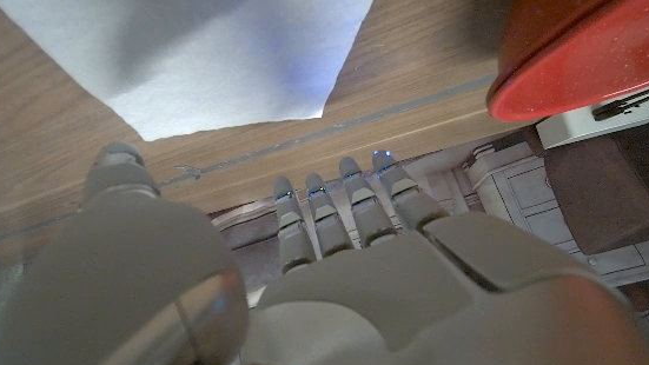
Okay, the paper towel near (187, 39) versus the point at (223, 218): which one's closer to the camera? The paper towel near (187, 39)
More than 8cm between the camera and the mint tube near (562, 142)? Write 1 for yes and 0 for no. There isn't a mint tube in this view.
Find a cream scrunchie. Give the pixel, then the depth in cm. I don't see a cream scrunchie.
